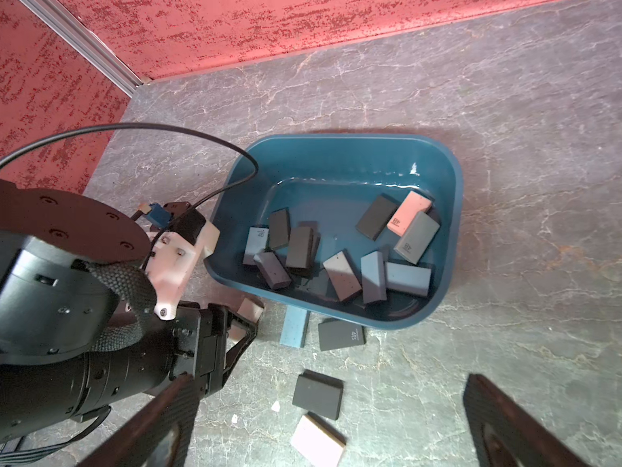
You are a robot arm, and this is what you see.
In a horizontally flipped copy of this image, which side of the blue eraser at [295, 323] would the pink eraser at [416, 203] be on, left or right?
Left
Told to pick the object farther right in the photo, which should the robot choose: the blue eraser at [295, 323] or the pink eraser at [416, 203]?
The pink eraser
